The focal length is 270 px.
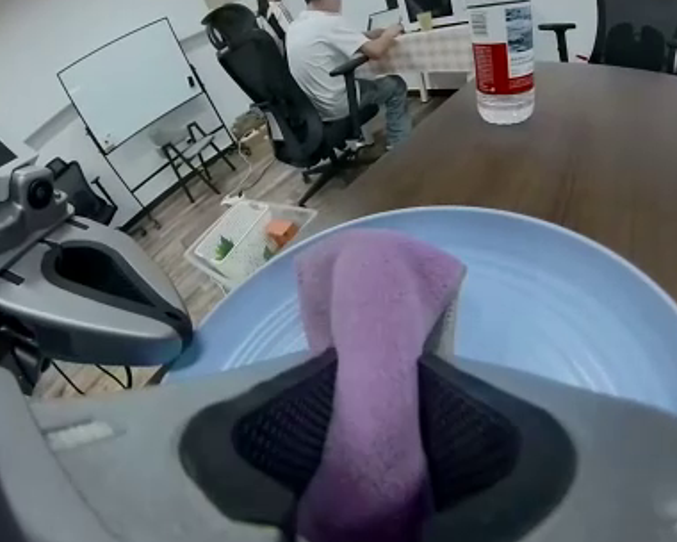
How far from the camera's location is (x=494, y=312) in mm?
126

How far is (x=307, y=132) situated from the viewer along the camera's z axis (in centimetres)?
122.0

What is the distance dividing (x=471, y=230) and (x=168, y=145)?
293.0 centimetres

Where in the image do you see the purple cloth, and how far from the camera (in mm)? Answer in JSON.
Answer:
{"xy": [360, 305], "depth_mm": 108}

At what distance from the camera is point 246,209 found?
4.461 feet

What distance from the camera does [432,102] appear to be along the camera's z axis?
2.211 metres

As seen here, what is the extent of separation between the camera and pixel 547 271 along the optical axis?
11.3 cm

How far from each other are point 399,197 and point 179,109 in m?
3.296

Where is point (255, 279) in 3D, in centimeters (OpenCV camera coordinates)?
(-5.1, 0.6, 16.5)

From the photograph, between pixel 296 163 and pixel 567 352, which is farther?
pixel 296 163

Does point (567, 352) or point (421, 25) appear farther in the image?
point (421, 25)

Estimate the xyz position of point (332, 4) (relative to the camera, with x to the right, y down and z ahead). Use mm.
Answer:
(-81, -1420, 1030)

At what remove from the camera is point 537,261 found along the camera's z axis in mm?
117

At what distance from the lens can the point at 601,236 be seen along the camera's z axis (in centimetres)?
12.0

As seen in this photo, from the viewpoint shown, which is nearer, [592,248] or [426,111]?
[592,248]

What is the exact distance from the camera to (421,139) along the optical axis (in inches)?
10.44

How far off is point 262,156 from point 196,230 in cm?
111.2

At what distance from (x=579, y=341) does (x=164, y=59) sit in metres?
3.504
